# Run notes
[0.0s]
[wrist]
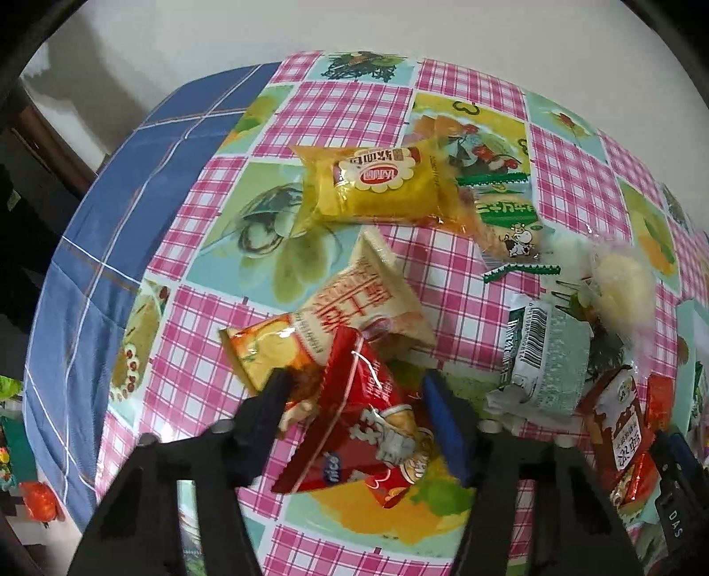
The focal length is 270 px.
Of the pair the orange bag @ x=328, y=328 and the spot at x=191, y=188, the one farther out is the spot at x=191, y=188.
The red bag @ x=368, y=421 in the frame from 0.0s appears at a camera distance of 8.9 centimetres.
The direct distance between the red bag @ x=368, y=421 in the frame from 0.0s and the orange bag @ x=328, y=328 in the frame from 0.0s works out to 4.2 centimetres.
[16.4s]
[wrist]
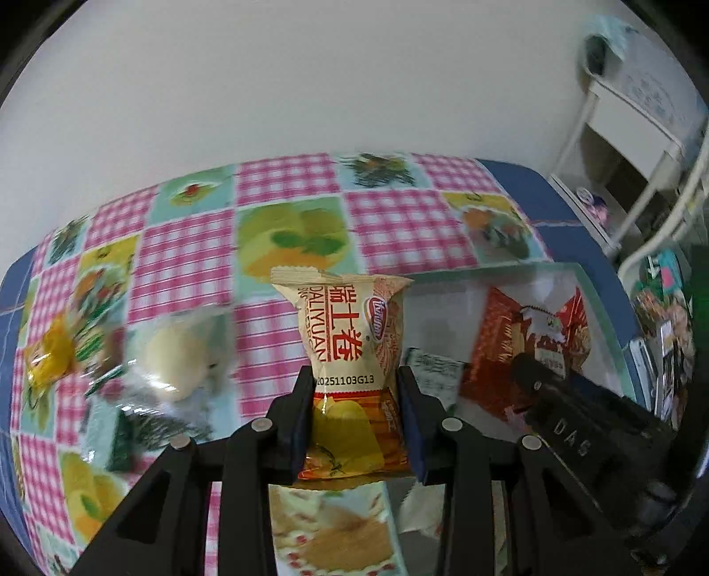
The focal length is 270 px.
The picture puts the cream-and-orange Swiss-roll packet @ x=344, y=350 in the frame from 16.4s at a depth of 9.8 centimetres.
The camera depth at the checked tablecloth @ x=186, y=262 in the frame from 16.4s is 23.7 centimetres.
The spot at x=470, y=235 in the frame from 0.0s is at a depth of 16.3 centimetres.
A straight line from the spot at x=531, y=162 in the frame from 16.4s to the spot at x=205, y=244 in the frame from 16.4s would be 59.7 centimetres long.
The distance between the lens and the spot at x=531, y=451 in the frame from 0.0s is 6.1 centimetres.
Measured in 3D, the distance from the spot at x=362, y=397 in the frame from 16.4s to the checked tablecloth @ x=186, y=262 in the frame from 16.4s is 23.7 centimetres.
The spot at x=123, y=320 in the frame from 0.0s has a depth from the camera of 16.9 centimetres.
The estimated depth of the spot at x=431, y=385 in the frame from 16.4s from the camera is 17.3 centimetres.
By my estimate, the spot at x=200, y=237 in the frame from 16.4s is 25.2 centimetres from the camera.
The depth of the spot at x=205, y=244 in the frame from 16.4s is 24.8 centimetres.
